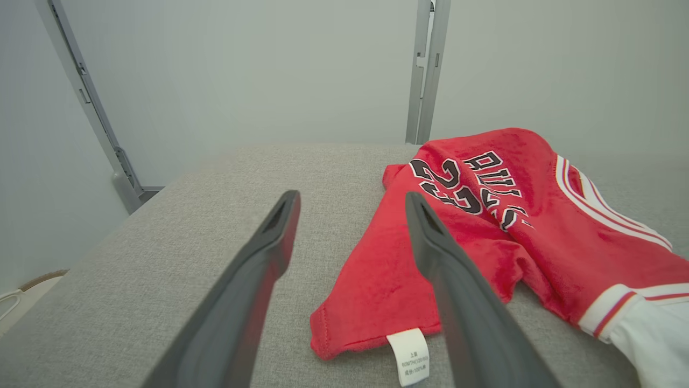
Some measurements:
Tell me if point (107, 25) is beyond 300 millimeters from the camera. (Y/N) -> Y
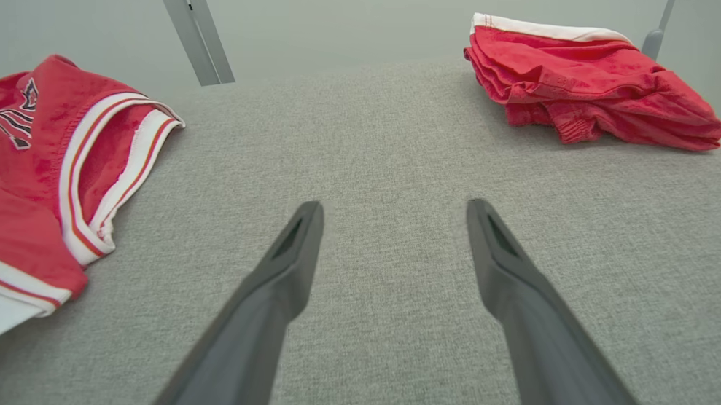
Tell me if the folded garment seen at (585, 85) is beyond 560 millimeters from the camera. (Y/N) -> N
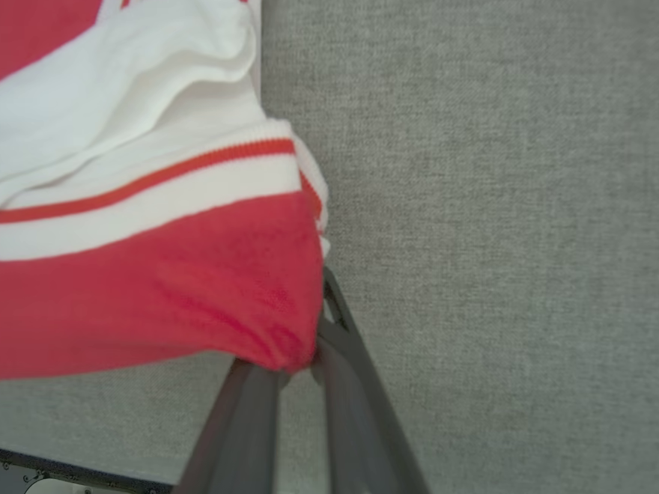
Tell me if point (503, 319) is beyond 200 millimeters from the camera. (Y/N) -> N
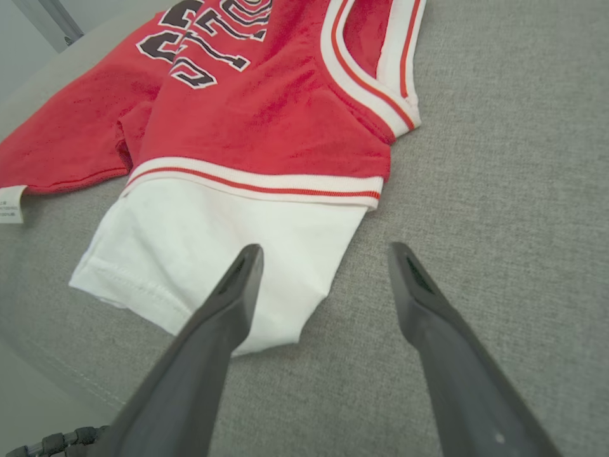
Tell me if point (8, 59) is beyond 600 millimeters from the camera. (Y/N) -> Y
